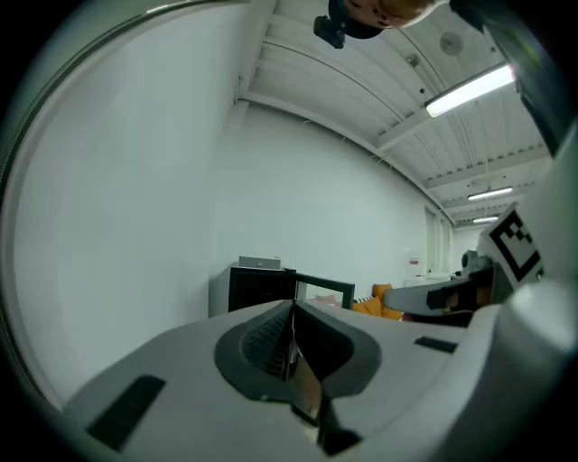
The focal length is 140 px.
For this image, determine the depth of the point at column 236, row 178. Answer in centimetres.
Roughly 108.1 centimetres.
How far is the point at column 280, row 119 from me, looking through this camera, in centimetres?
Estimated at 133.4 centimetres.
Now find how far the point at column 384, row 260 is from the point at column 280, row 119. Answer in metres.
I'd say 2.252 metres.
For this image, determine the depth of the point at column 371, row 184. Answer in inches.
I'd say 68.2 inches.
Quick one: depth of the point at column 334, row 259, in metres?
1.336 metres or so.
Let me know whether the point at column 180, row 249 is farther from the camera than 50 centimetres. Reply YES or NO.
YES
